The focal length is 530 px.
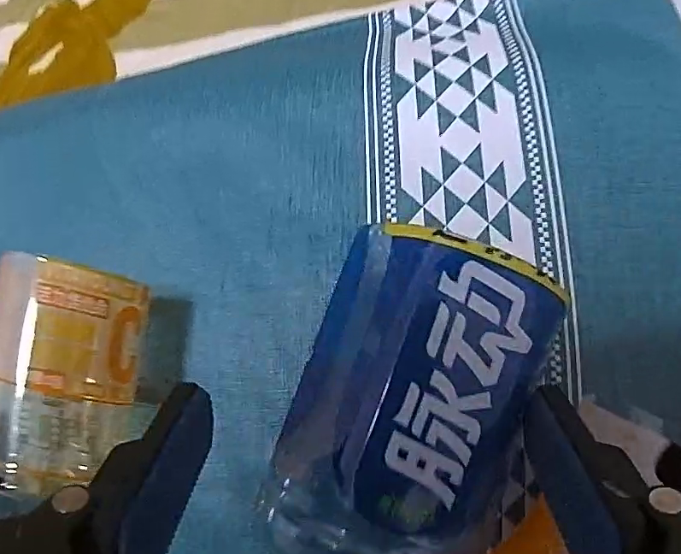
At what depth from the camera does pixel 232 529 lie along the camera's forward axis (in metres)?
0.17

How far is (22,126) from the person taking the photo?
246mm

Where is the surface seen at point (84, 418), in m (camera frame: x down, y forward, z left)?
(0.045, 0.148, 0.081)

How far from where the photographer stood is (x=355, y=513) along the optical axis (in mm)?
110

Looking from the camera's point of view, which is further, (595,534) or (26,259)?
(26,259)

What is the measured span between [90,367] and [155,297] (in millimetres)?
53

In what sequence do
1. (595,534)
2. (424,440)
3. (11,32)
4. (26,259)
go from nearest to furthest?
(595,534)
(424,440)
(26,259)
(11,32)

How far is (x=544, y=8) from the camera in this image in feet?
0.65

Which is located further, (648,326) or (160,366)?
(160,366)

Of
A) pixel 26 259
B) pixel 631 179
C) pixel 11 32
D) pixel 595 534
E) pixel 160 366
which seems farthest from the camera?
pixel 11 32

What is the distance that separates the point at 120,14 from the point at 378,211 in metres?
0.49

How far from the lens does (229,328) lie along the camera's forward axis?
19.0 cm

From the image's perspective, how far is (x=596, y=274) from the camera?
0.541 feet

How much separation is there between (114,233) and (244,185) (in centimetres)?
6.3

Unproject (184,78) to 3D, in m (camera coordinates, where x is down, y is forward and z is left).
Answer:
(-0.093, 0.229, 0.075)

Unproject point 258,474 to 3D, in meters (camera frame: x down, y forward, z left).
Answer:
(0.070, 0.176, 0.029)

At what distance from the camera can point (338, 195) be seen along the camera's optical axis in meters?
0.19

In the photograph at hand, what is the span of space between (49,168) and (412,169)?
0.585ft

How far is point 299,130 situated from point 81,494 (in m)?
0.16

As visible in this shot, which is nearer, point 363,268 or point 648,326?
point 363,268

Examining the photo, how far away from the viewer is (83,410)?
148mm

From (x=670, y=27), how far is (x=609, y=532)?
0.692ft

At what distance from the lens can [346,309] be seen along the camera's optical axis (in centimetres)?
12.6
